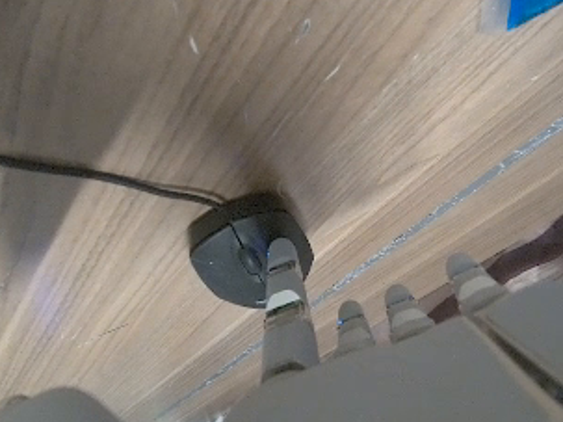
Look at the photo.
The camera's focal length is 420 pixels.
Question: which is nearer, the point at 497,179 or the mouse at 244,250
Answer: mouse at 244,250

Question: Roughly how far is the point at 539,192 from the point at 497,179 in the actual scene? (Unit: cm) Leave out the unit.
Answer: 10.1

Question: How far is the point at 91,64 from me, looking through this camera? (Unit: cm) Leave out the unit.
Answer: 12.2

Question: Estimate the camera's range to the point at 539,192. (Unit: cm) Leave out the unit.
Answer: 36.7

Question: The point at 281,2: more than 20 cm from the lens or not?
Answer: No.

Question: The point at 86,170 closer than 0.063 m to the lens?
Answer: No.

